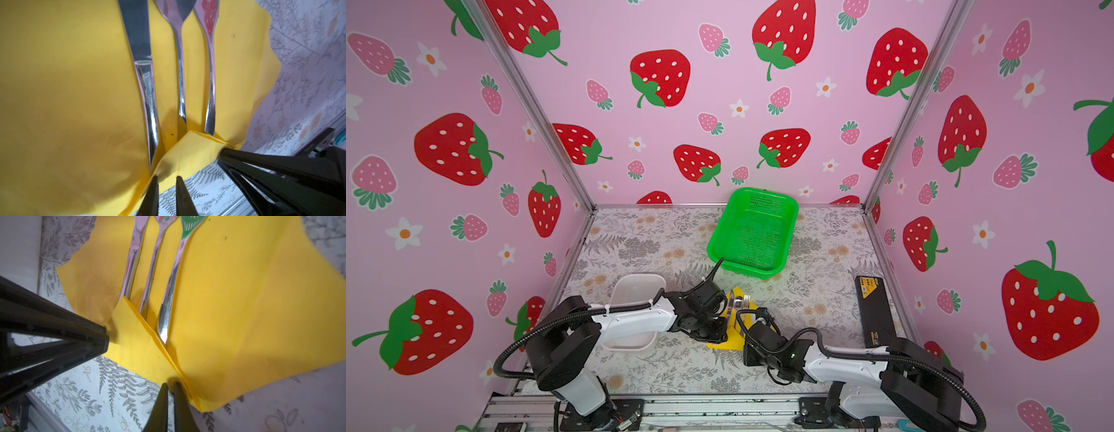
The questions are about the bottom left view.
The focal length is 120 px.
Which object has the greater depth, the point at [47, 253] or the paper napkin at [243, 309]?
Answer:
My answer is the point at [47, 253].
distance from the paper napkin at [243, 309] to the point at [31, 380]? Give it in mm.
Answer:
I get 136 mm.
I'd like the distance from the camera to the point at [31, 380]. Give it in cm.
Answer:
7 cm.
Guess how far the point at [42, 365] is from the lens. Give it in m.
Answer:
The point at [42, 365] sits about 0.08 m away.
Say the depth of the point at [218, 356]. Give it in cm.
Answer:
It's 8 cm away.
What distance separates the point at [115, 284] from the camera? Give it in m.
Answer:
Somewhere near 0.12 m.
